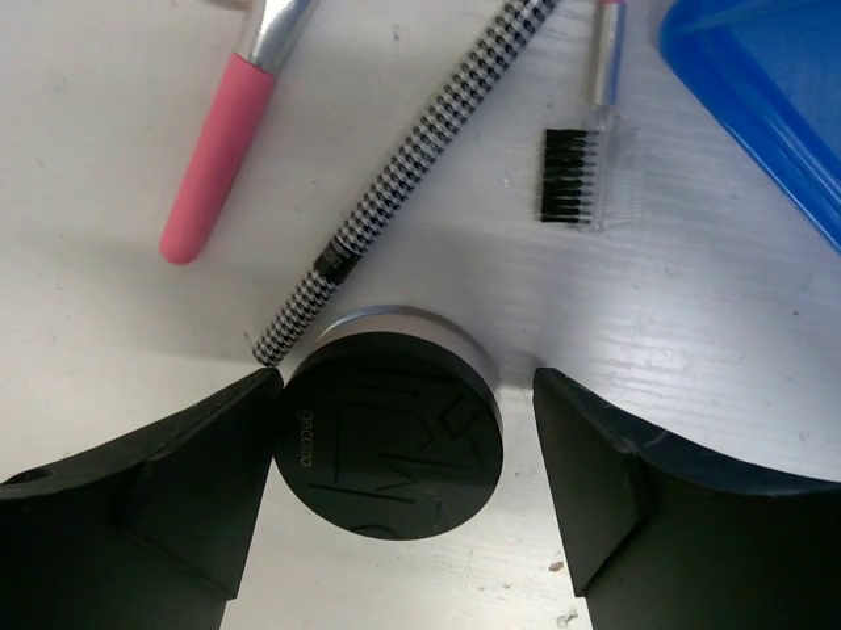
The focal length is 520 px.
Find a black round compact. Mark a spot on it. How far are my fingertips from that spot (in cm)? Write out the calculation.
Where the fingertips would meet: at (403, 378), depth: about 14.9 cm
Black round compact: at (389, 432), depth: about 13.1 cm
Forward = object depth - fingertip depth = 13.1 - 14.9 = -1.8 cm
Right of the fingertips: about -0.3 cm
Down from the fingertips: about 1.2 cm
Total distance = sqrt(forward^2 + right^2 + down^2) = sqrt((-1.8)^2 + (-0.3)^2 + 1.2^2) = 2.2 cm
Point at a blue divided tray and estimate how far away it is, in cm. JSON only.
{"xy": [760, 59], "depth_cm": 10.9}
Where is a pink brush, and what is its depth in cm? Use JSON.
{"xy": [272, 26], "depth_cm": 11.8}
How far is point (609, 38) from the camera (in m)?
0.111
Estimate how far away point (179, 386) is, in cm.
16.7
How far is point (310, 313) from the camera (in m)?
0.144
